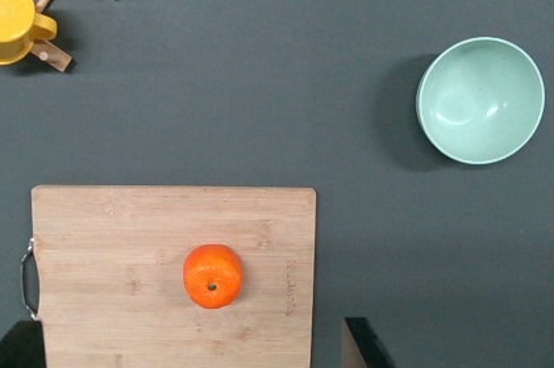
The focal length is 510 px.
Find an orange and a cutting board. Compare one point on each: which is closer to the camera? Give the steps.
Orange: at (213, 272), depth ≈ 54.7 cm
Cutting board: at (120, 317), depth ≈ 61.2 cm
Compare the depths: 54.7 < 61.2
Closer to the camera: orange
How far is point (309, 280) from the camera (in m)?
0.60
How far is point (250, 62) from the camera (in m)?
0.59
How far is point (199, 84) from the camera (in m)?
0.59
